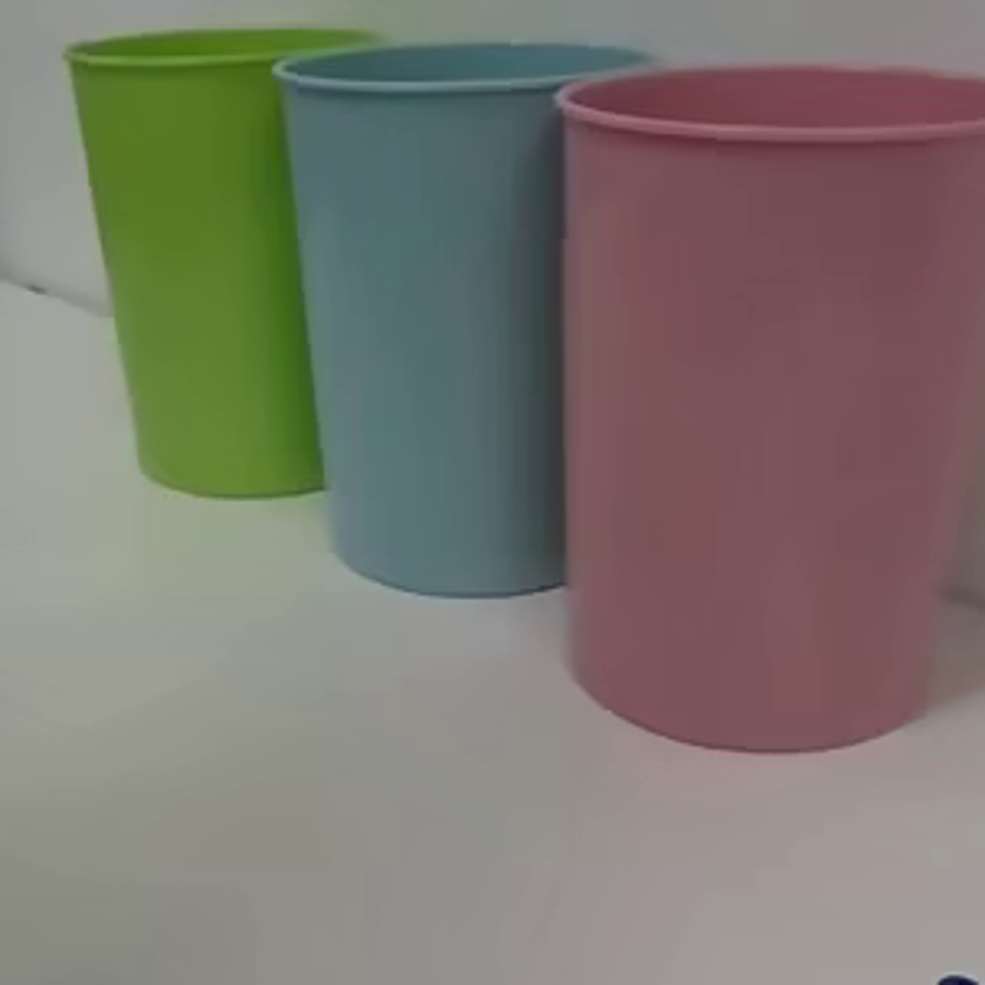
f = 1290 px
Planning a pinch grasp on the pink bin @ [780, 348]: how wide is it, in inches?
5.6 in
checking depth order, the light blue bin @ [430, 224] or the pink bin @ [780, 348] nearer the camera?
The pink bin
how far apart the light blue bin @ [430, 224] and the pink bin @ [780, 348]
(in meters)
0.167 m
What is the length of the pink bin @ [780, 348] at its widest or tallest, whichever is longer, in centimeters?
26.3 cm
